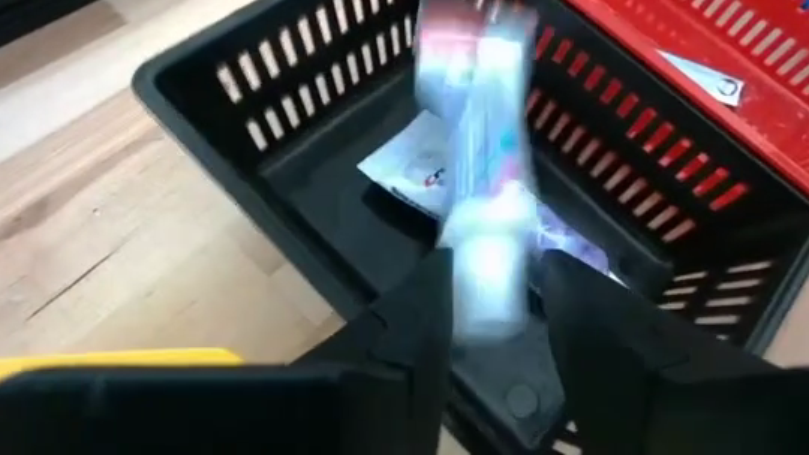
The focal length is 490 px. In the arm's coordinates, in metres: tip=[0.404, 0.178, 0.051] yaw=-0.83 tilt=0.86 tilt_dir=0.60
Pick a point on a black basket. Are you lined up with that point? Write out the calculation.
Black basket: pixel (213, 81)
Where the gripper would land if it went straight down: (501, 274)
Gap right in the image: about -0.075 m
Gap up in the image: about 0.053 m
Image right, in the arm's axes = (cos(yaw), sin(yaw)) = (cos(-0.83), sin(-0.83)) = (0.675, -0.738)
Image up, in the arm's axes = (-sin(yaw), cos(yaw)) = (0.738, 0.675)
Move = gap right * image right + gap up * image up = -0.075 * (0.675, -0.738) + 0.053 * (0.738, 0.675) = (-0.012, 0.091) m
Target = tip + move = (0.404, 0.178) + (-0.012, 0.091) = (0.392, 0.269) m
Length of the move = sqrt((-0.012)^2 + 0.091^2) = 0.092 m
Lined up (within 0.02 m)? 0.092 >= 0.02, so no
